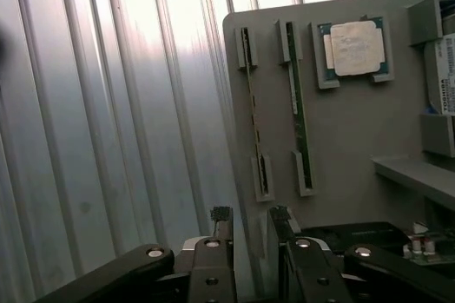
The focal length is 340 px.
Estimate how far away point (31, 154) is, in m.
0.304
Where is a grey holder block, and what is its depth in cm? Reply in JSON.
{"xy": [437, 126], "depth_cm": 27.4}
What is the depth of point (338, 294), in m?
0.079
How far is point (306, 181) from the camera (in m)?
0.283
